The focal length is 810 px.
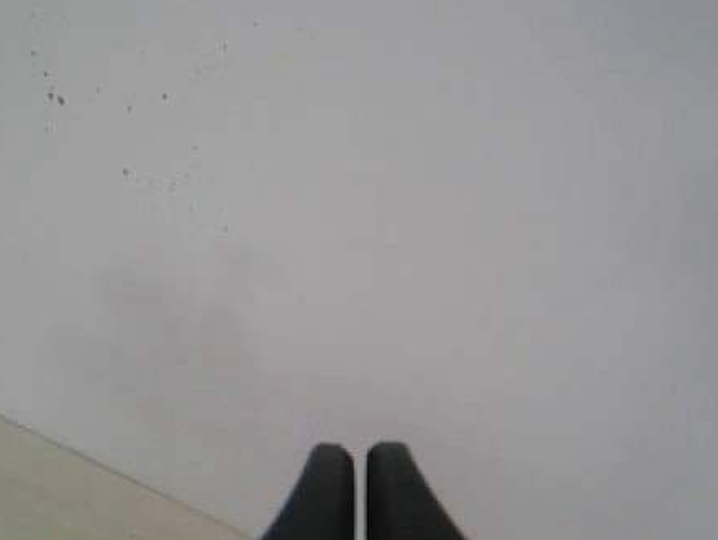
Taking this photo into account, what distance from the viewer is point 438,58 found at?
0.509 m

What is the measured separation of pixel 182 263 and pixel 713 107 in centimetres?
39.4

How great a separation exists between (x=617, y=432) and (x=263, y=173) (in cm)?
30.2

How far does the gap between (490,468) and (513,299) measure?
0.432 feet

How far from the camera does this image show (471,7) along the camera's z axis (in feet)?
1.612

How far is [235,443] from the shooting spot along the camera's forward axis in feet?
2.213

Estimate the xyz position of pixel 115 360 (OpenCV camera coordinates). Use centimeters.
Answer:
(-20.9, 7.8, 69.9)

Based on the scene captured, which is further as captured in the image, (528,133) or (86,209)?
(86,209)

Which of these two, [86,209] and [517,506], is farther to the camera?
[86,209]

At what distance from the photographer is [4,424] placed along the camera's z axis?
0.776 metres

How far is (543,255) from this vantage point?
20.32 inches

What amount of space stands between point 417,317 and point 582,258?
124 mm

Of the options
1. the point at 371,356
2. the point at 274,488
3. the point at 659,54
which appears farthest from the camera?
the point at 274,488

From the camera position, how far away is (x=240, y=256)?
0.616 metres

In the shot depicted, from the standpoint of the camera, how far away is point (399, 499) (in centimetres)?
9.6

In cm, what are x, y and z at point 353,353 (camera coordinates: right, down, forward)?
(-0.4, 6.2, 59.9)

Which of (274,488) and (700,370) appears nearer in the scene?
(700,370)

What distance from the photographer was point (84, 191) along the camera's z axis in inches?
25.82

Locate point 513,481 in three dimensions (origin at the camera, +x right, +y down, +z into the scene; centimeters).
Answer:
(11.1, 15.1, 57.4)

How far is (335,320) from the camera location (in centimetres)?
59.7

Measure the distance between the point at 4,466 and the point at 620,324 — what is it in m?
0.546

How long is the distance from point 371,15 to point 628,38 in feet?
0.522

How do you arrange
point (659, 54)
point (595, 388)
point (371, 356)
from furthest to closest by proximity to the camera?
1. point (371, 356)
2. point (595, 388)
3. point (659, 54)
